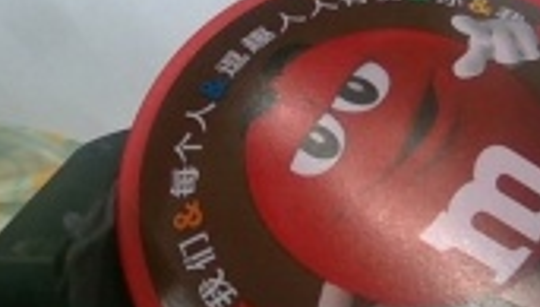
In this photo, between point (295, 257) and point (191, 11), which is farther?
point (191, 11)

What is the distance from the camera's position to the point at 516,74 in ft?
0.275

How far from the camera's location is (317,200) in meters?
0.078

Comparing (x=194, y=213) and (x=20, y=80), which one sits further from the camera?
(x=20, y=80)

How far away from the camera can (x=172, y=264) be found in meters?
0.075

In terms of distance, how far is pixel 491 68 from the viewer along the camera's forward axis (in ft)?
0.278

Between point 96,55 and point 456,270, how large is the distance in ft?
0.977

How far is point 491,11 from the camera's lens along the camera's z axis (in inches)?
3.48

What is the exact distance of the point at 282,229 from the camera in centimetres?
7.7

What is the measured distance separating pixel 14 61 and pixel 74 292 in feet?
0.991

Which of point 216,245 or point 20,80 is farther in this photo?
point 20,80

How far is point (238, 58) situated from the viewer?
87 mm

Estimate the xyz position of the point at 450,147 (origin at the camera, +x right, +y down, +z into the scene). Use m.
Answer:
(0.021, -0.001, 0.080)

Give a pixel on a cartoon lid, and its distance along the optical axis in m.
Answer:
[415,229], 0.075 m

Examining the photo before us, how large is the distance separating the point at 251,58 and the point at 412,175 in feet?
0.083

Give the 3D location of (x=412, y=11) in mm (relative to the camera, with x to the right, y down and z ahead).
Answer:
(19, -19, 89)

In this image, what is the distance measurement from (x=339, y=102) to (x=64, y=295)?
3.8 cm

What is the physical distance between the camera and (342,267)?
74 mm
